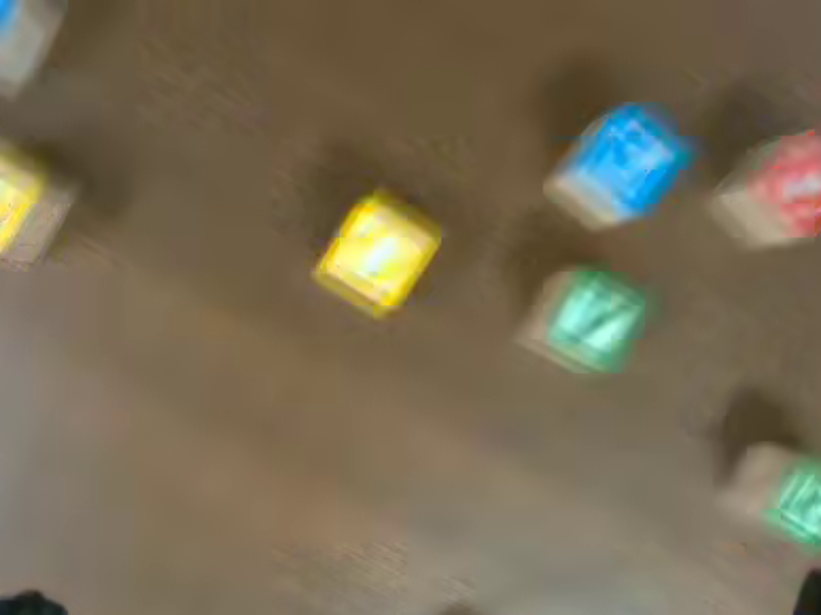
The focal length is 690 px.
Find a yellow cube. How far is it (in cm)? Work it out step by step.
Position in the image: (387, 244)
Edges: (341, 230), (416, 278)
Size in pixels = sqrt((416 - 341)**2 + (278 - 230)**2) = 89 px
Real size ~ 3.2 cm
Distance = focal length * real size / size in pixels = 690 * 3.2 / 89 = 24.8 cm
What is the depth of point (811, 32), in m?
0.29
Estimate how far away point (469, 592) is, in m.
0.30
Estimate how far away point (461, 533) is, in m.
0.30
